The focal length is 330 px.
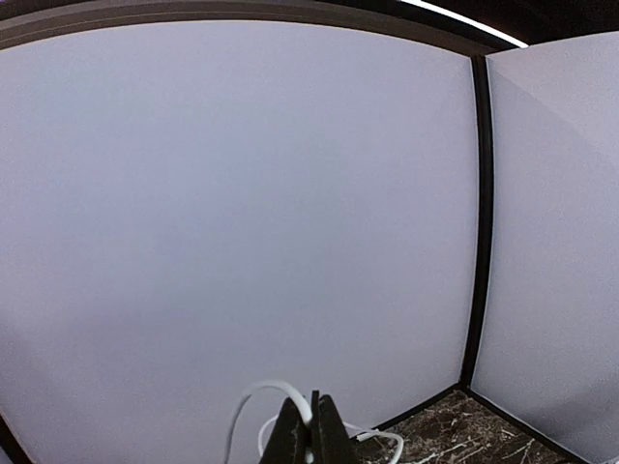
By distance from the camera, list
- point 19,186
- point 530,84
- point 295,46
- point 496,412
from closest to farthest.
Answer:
point 19,186, point 295,46, point 530,84, point 496,412

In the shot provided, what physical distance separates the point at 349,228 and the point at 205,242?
269mm

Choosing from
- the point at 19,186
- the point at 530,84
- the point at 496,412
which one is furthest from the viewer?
the point at 496,412

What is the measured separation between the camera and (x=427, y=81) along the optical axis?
64.5cm

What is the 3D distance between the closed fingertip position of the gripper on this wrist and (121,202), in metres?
0.468

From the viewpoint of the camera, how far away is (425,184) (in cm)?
68.8

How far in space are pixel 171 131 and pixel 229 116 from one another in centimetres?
9.5

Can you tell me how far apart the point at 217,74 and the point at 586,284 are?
847 mm

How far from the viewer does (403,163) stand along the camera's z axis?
65.3 centimetres

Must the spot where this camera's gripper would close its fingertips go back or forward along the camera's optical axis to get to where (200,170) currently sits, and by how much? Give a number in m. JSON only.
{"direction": "forward", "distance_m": 0.405}

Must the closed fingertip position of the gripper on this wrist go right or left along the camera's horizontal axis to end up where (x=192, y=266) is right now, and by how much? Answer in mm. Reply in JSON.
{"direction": "left", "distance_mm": 180}

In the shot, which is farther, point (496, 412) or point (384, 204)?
point (496, 412)

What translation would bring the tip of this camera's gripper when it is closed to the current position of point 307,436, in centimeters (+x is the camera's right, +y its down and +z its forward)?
(-0.1, 0.0, -1.5)

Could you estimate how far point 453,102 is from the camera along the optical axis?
0.686 m

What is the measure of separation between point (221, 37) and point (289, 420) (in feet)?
1.792

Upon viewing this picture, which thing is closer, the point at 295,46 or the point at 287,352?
the point at 295,46

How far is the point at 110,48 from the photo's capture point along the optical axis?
396 mm

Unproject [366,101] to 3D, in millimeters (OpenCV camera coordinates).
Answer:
(123, -252, 591)

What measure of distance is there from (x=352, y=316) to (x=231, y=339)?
25.4cm

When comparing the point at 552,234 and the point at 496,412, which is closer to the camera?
the point at 552,234

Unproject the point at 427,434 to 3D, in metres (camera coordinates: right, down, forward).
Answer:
(0.324, 0.514, 0.700)

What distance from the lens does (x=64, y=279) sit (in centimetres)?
43.5

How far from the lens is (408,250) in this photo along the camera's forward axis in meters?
0.700

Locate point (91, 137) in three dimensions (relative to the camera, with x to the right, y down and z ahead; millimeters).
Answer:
(-316, -144, 416)

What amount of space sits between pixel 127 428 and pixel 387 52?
91.6 cm

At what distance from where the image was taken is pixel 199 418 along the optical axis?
572 mm

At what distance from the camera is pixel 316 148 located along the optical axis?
570 millimetres
